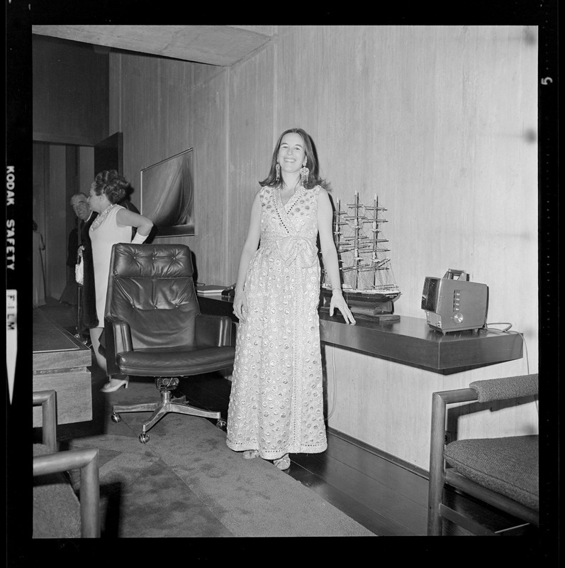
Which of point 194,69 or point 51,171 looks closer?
point 194,69

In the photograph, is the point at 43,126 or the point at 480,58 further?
the point at 43,126

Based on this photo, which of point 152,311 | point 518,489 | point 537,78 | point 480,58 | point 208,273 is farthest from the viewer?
point 208,273

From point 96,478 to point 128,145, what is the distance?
16.0 ft

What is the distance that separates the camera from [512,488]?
1.36 metres

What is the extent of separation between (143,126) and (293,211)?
332 centimetres

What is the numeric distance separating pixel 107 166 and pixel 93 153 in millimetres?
387

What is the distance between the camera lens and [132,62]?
5.18m

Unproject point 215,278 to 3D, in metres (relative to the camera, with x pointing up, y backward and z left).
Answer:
(0.04, -4.06, 0.53)

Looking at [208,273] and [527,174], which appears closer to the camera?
[527,174]

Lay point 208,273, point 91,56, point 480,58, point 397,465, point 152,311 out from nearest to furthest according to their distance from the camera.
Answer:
1. point 480,58
2. point 397,465
3. point 152,311
4. point 208,273
5. point 91,56

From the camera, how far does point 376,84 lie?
8.38 feet

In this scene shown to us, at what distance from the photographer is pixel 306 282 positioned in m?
2.39

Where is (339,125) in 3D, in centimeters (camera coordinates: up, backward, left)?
(86, -280, -31)

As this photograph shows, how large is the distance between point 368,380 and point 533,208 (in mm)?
1202

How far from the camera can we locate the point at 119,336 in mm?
2867

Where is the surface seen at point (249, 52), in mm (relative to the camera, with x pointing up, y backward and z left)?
(1523, -3418, 215)

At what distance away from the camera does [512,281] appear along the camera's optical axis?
1.99 metres

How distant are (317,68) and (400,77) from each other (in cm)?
65

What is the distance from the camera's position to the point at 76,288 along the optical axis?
5.39m

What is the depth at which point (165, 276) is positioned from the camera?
334cm

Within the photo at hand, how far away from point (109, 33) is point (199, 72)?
1.57 m

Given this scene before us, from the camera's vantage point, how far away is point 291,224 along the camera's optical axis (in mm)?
2395
